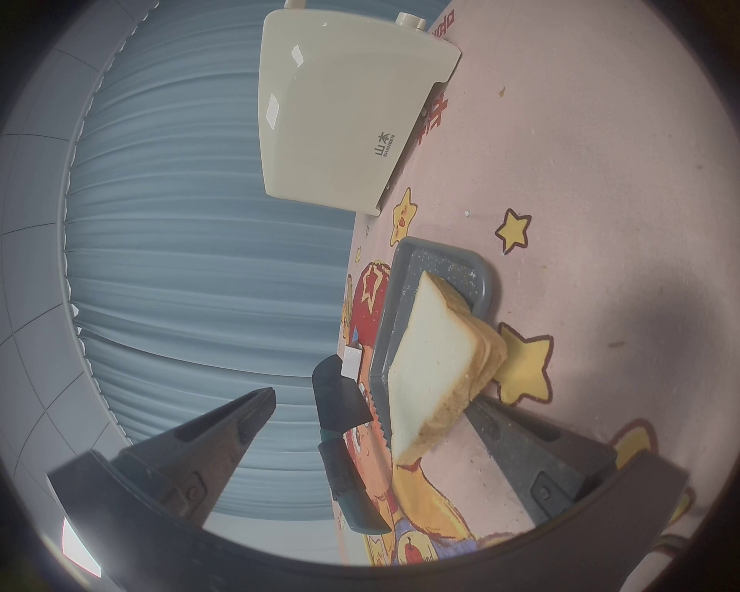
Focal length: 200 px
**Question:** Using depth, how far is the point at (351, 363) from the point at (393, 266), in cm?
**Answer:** approximately 17.6 centimeters

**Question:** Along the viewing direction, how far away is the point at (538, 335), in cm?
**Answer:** approximately 6.1 centimeters

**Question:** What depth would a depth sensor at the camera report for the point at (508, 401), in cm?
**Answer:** approximately 6.8 centimeters

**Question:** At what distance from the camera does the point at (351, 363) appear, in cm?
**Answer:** approximately 28.7 centimeters

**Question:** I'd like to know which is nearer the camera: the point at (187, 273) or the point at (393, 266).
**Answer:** the point at (393, 266)

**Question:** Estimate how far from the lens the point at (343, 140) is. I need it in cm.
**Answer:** approximately 17.5 centimeters

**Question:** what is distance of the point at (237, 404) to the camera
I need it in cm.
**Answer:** approximately 6.8 centimeters

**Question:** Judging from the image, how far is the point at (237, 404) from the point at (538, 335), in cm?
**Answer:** approximately 12.3 centimeters

